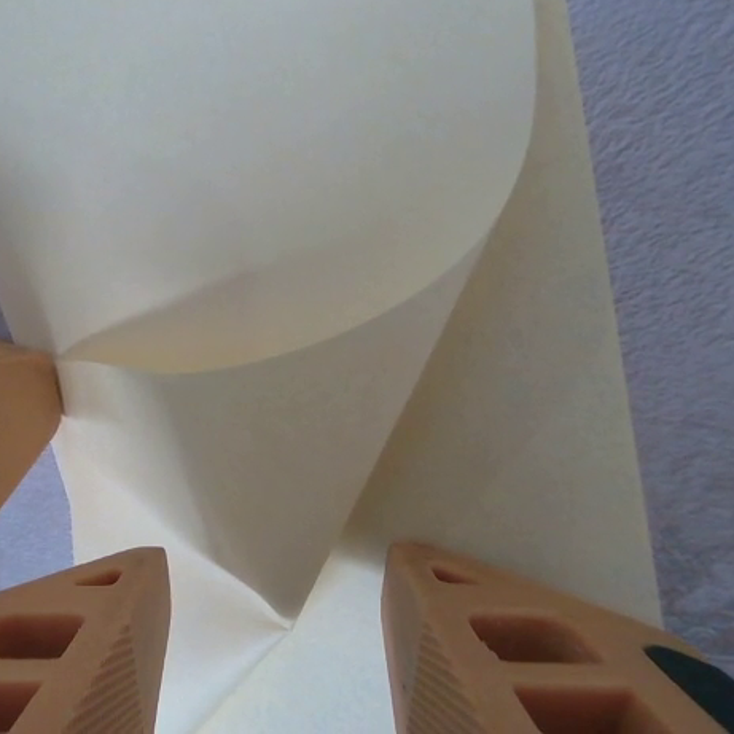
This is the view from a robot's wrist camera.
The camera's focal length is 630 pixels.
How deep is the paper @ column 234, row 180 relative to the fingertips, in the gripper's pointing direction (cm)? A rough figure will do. 2
